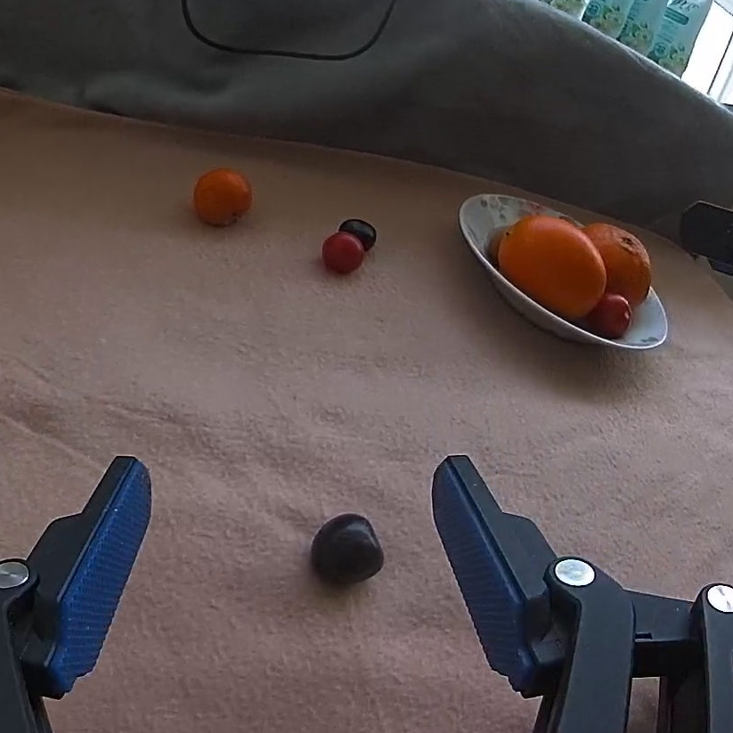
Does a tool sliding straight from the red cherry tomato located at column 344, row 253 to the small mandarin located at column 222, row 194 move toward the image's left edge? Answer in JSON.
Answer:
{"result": "yes"}
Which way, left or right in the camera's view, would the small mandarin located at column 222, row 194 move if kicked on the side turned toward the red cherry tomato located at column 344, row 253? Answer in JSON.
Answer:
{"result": "left"}
